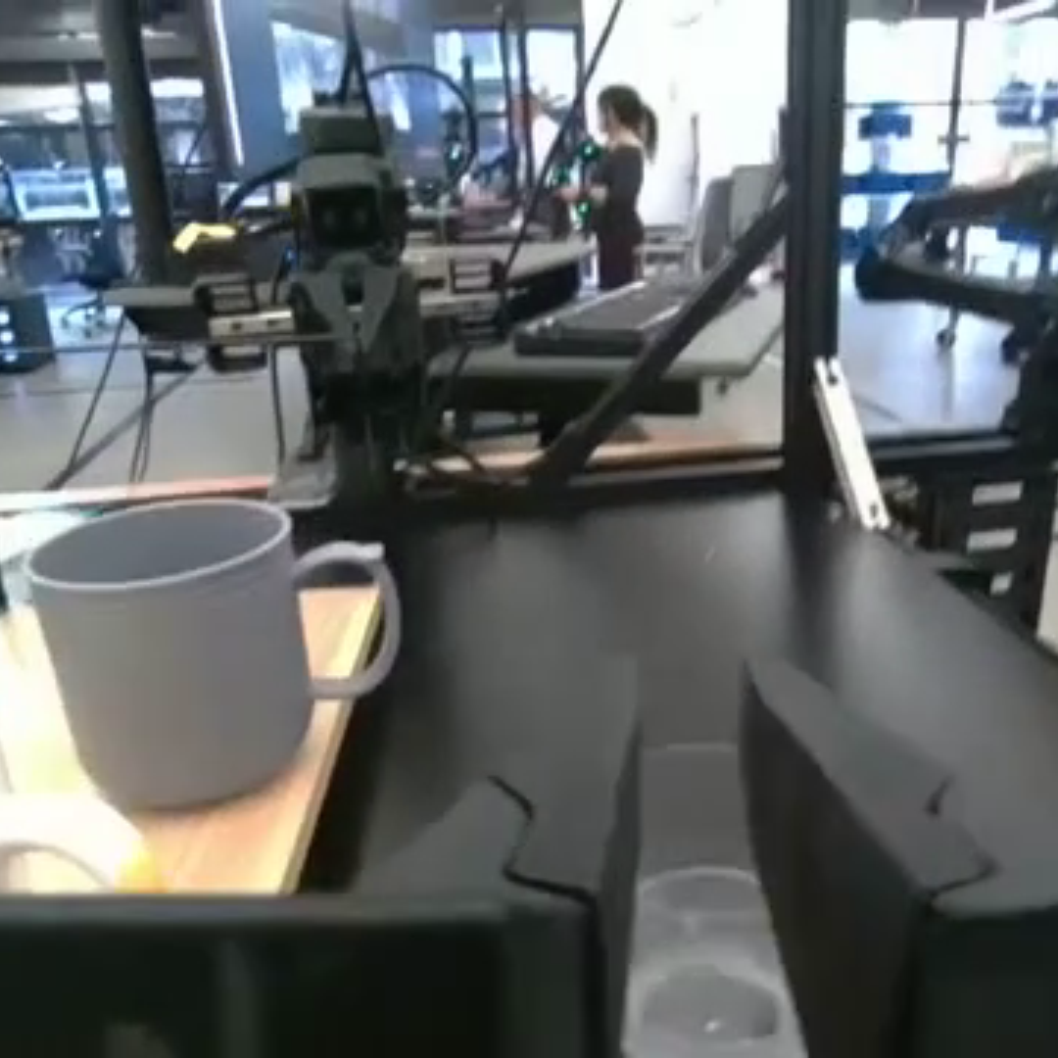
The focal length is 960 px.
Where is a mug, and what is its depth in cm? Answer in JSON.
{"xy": [163, 583], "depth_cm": 30.1}
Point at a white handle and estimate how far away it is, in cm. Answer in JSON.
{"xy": [57, 824], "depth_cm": 20.0}
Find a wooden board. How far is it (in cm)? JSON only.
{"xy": [227, 847], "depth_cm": 31.9}
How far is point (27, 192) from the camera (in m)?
4.44
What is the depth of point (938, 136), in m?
4.11
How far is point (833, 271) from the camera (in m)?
0.76
